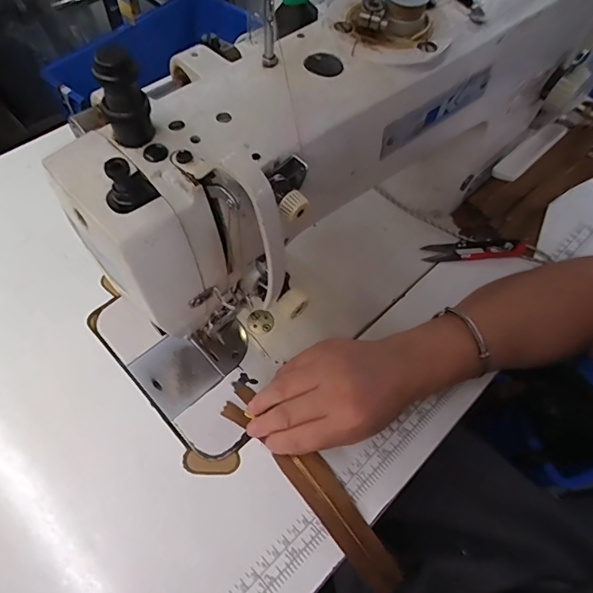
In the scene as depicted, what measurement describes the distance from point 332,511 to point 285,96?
0.278 m

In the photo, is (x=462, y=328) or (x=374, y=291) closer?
(x=462, y=328)

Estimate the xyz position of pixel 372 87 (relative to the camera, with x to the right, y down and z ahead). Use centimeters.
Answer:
(4.1, -11.4, 23.7)

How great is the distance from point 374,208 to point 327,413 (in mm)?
256

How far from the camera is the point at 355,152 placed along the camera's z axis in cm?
25.2

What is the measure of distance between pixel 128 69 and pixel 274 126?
0.068 meters

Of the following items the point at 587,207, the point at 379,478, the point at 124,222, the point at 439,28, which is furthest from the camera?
the point at 587,207

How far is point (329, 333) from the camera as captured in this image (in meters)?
0.404

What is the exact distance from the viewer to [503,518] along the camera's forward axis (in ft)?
1.600

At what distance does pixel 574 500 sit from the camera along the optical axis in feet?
2.691

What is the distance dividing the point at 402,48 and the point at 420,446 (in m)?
0.291

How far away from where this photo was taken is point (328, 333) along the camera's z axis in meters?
0.402

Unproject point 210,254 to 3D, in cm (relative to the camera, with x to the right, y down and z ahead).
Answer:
(-4.4, -2.2, 22.4)

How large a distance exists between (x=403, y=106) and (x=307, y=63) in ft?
0.198

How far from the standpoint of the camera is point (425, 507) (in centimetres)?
48.9

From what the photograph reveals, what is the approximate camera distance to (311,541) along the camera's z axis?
0.322 m

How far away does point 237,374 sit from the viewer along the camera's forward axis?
0.381 metres

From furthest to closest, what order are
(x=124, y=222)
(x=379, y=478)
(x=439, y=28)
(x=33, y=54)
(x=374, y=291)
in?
1. (x=33, y=54)
2. (x=374, y=291)
3. (x=379, y=478)
4. (x=439, y=28)
5. (x=124, y=222)

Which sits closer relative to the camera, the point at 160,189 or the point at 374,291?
the point at 160,189

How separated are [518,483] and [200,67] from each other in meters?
0.558

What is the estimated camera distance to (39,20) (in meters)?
1.250

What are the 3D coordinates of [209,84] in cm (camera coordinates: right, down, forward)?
(-4.7, -11.4, 23.3)

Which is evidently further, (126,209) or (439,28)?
(439,28)
